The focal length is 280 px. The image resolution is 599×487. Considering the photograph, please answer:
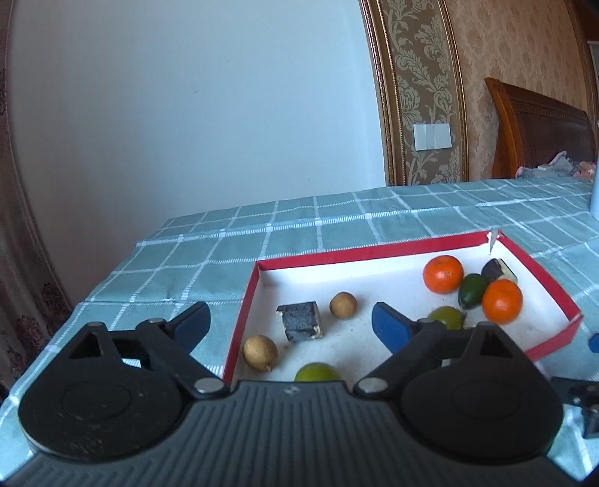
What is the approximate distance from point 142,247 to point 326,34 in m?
0.793

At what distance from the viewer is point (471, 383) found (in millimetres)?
52

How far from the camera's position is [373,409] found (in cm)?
5.1

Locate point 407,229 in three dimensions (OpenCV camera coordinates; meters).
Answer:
(0.188, -0.011, 0.427)

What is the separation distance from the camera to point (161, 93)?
683 millimetres

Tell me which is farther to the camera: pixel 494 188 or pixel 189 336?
pixel 494 188

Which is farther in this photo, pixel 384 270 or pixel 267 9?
pixel 267 9

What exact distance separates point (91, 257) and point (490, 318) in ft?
3.471

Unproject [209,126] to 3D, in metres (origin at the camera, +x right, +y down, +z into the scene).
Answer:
(-0.240, -0.323, 0.752)

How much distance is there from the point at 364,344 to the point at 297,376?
3.10 inches

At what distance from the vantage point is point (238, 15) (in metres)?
0.634

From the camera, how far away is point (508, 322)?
0.637ft

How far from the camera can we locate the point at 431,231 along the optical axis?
0.406m

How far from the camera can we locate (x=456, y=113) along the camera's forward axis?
0.821m

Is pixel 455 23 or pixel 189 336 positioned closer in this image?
pixel 189 336

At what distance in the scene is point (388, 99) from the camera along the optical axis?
742 mm

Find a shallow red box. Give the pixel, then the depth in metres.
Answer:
(374, 252), 0.317 metres

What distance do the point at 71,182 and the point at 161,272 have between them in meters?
0.626

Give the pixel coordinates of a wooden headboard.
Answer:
(543,131)
